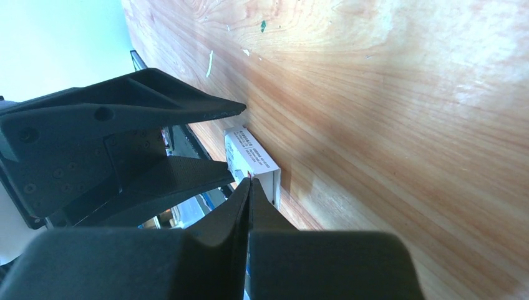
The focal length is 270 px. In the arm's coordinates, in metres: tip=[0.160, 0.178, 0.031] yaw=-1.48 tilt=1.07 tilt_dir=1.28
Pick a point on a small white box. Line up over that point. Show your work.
Small white box: at (250, 162)
Spot straight below the gripper: (276, 174)
Offset right in the image ≈ -0.013 m
Offset up in the image ≈ 0.005 m
Image right, in the arm's axes = (cos(yaw), sin(yaw)) = (cos(-1.48), sin(-1.48)) = (0.091, -0.996)
Image up, in the arm's axes = (-sin(yaw), cos(yaw)) = (0.996, 0.091)
Move = offset right × image right + offset up × image up = -0.013 × (0.091, -0.996) + 0.005 × (0.996, 0.091) = (0.004, 0.013) m
Target = tip + move = (0.160, 0.178) + (0.004, 0.013) = (0.164, 0.191) m
Distance to move = √(0.004² + 0.013²) = 0.014 m
Lined up before the move (within 0.02 m)? 0.014 < 0.02, so yes
